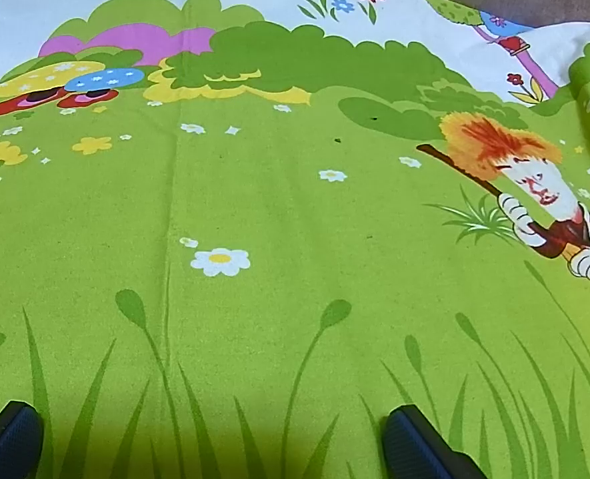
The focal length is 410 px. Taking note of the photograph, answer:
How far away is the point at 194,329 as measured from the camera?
127 millimetres

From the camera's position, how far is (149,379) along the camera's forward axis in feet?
0.366

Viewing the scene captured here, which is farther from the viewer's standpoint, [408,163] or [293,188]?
[408,163]

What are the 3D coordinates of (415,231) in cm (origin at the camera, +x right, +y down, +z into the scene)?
(5.4, -0.4, 17.8)

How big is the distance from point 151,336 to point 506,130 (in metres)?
0.290

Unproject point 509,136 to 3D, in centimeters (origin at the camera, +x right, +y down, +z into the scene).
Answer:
(16.5, -8.1, 27.6)

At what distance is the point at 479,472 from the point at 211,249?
11.7 cm

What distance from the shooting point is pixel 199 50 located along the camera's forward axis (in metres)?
0.290

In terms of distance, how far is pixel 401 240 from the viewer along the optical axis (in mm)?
173

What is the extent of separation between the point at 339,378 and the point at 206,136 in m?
0.141

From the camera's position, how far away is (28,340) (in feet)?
0.367

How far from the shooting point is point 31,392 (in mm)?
100

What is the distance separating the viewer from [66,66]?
0.879ft

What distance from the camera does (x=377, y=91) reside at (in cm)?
28.3

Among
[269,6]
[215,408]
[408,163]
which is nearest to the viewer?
[215,408]

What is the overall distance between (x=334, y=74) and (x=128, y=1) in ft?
0.631

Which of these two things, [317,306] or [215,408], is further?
[317,306]

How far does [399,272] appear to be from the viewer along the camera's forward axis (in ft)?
0.522

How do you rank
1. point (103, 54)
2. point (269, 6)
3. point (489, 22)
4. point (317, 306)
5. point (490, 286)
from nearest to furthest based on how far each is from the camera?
point (317, 306)
point (490, 286)
point (103, 54)
point (269, 6)
point (489, 22)

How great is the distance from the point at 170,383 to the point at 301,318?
4.8 centimetres

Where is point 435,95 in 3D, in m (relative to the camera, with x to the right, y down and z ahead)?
(0.114, -0.114, 0.301)

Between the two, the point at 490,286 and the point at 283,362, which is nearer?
the point at 283,362

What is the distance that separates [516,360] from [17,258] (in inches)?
7.87
